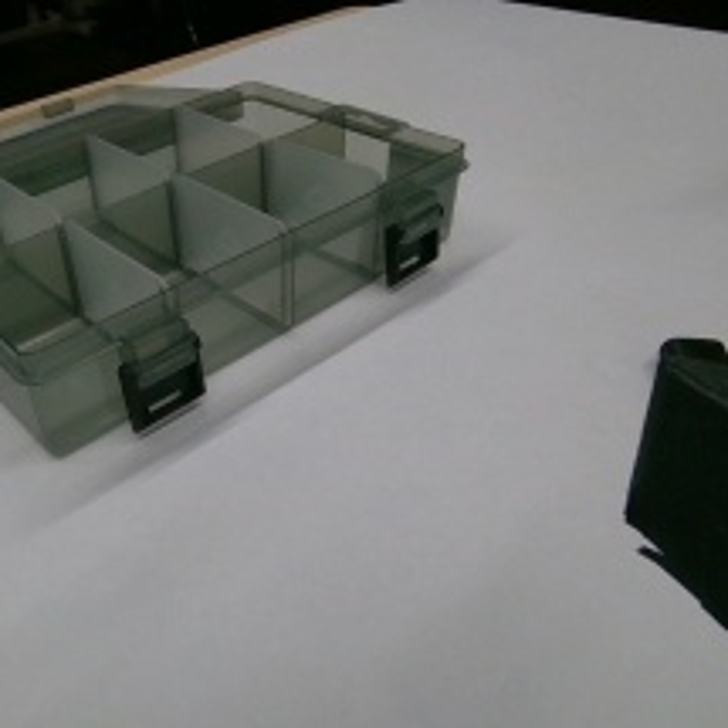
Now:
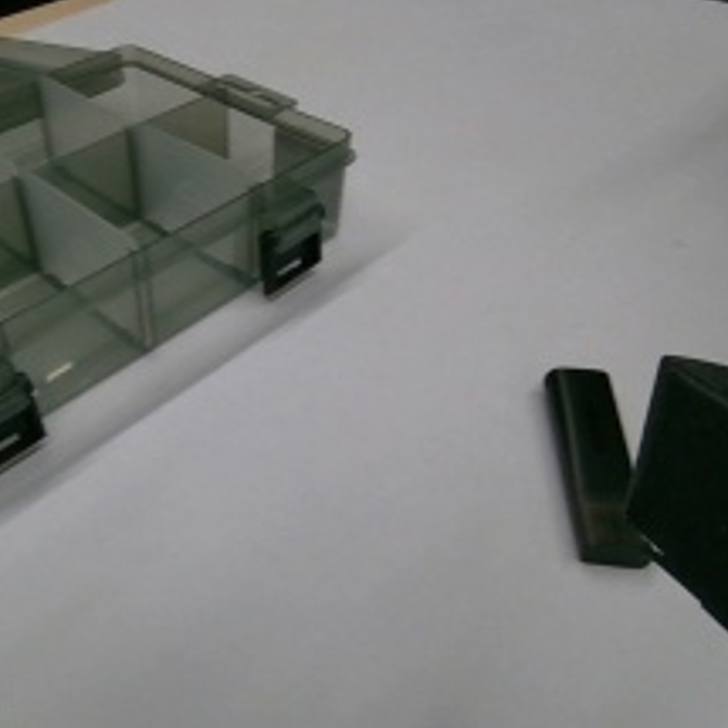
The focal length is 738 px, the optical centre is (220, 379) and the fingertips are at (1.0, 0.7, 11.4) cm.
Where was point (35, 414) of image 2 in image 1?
[199, 371]
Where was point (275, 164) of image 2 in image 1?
[391, 175]
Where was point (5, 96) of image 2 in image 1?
[143, 125]
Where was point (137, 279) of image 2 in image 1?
[284, 258]
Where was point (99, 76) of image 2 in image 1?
[223, 109]
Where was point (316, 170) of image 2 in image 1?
[434, 175]
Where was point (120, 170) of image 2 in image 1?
[252, 182]
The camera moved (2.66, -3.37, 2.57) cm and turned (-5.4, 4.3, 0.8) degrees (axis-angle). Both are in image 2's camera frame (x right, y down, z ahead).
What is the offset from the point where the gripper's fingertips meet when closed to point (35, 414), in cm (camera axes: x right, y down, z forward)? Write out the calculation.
Match in image 1: (199, 371)
Lens distortion: small
Without the rotation = (199, 371) rotated by (5.4, -4.3, -0.8) degrees = (142, 302)
Parallax in y = 302 - 414 = -112 px
Pixels from centre = 302 - 379 = -77 px
Depth = (focal length · move down - pixels from centre · move ahead) / parallax = (738 · (-3.37) - (-77) · 2.57) / (-112) = (-2487.06 - (-197.89)) / (-112) = -2289.17 / (-112) = 20.4 cm
Right of the camera = (x - centre x) · depth / focal length = (35 - 220) · 20.4 / 738 = -5.1 cm
Down from the camera = (y - centre y) · depth / focal length = (414 - 379) · 20.4 / 738 = 1.0 cm
Offset = (right, down, depth) - fingertips = (-5.1, 1.0, 20.4) - (1.0, 0.7, 11.4) = (-6.1, 0.3, 9.0) cm
Is that point where the fingertips would close? no
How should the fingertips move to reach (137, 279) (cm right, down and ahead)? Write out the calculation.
Match in image 1: (284, 258)
Lens distortion: small
Without the rotation = (284, 258) rotated by (5.4, -4.3, -0.8) degrees = (227, 185)
Parallax in y = 185 - 279 = -94 px
Pixels from centre = 185 - 379 = -194 px
Depth = (focal length · move down - pixels from centre · move ahead) / parallax = (738 · (-3.37) - (-194) · 2.57) / (-94) = (-2487.06 - (-498.58)) / (-94) = -1988.48 / (-94) = 21.2 cm
Right of the camera = (x - centre x) · depth / focal length = (137 - 220) · 21.2 / 738 = -2.4 cm
Down from the camera = (y - centre y) · depth / focal length = (279 - 379) · 21.2 / 738 = -2.9 cm
Offset = (right, down, depth) - fingertips = (-2.4, -2.9, 21.2) - (1.0, 0.7, 11.4) = (-3.4, -3.6, 9.8) cm
Is that point where the fingertips would close? no
